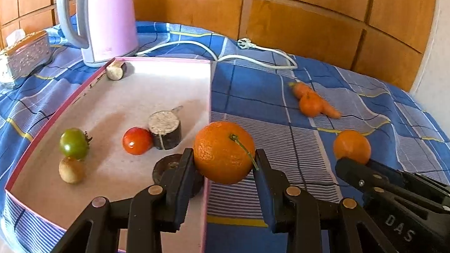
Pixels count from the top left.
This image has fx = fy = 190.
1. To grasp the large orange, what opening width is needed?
37 millimetres
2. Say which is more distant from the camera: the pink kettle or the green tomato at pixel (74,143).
The pink kettle
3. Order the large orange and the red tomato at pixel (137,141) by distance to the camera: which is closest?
The large orange
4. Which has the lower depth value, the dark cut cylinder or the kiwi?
The kiwi
